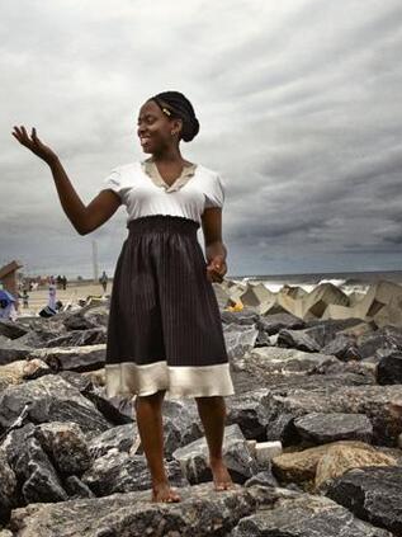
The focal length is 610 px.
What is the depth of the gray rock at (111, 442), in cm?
380.7
